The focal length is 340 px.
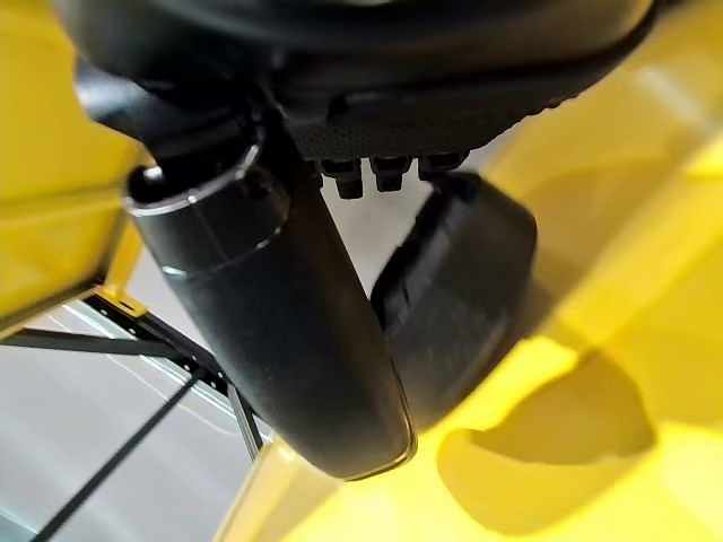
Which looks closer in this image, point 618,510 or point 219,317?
point 219,317

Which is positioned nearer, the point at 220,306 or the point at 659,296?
the point at 220,306

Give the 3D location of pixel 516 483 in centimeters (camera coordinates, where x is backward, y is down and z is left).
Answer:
(-11.5, 6.8, -5.3)

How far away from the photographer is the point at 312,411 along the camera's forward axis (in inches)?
2.93

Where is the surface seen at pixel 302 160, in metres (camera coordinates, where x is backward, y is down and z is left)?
(-0.059, -0.021, 0.010)

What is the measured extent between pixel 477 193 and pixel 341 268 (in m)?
0.06

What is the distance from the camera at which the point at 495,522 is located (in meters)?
0.12

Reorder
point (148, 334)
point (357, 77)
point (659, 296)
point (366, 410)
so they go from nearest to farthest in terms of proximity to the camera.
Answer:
point (357, 77), point (366, 410), point (659, 296), point (148, 334)

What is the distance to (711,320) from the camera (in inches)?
3.57

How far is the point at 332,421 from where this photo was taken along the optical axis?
76 millimetres

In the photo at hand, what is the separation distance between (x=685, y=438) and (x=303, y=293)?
0.10 m

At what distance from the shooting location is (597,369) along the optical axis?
0.366 ft

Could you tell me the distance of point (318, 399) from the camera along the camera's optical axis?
0.07m

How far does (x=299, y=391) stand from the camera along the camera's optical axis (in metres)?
0.07

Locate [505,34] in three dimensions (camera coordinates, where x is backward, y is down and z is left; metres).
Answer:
(-0.042, -0.031, -0.018)

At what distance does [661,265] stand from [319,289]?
4.66 inches

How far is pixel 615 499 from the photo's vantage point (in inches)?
3.44

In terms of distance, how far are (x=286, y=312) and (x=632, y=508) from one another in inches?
3.81

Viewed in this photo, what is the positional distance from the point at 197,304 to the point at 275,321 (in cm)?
1.4

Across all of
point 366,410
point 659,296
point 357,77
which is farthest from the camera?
point 659,296

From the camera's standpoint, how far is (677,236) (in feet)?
0.38

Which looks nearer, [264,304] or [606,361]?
[264,304]

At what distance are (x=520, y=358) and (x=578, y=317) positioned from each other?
0.03 meters
